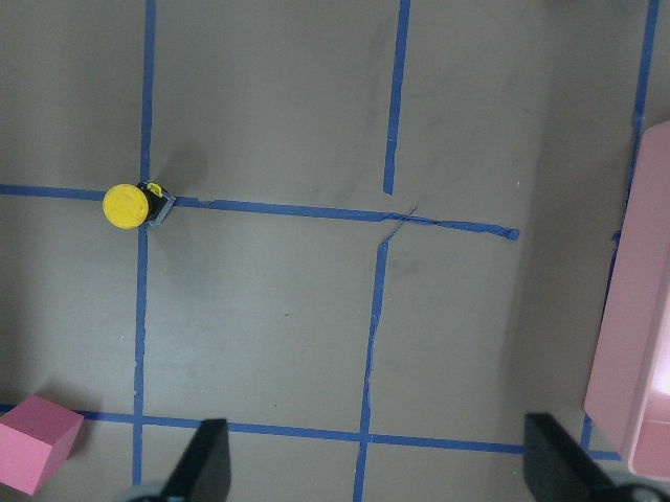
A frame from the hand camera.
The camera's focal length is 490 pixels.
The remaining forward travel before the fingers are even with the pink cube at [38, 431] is 11 inches.
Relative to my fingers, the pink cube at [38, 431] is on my left.
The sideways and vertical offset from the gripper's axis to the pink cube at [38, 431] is 12 inches to the left and 6 inches down.
